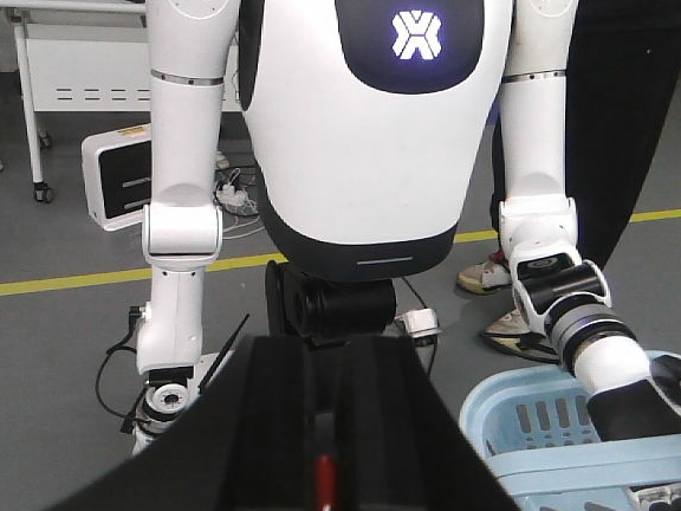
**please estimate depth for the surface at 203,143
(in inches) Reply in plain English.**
The distance between the lens and the surface at 203,143 is 27.0 inches.

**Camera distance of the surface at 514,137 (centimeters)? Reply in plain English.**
The surface at 514,137 is at a depth of 77.2 centimeters.

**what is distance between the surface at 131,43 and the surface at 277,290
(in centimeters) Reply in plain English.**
The 3D distance between the surface at 131,43 and the surface at 277,290 comes to 154.7 centimeters.

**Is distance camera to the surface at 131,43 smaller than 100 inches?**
yes

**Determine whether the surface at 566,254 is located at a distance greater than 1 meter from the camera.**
no

